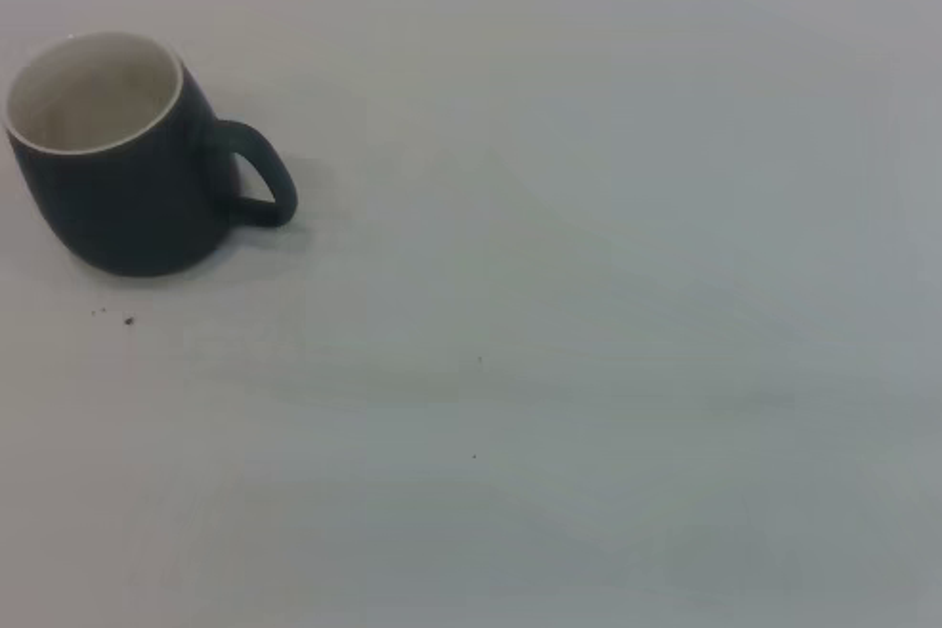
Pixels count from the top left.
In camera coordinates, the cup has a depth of 51.9 cm.
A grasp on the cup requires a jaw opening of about 9.5 cm.
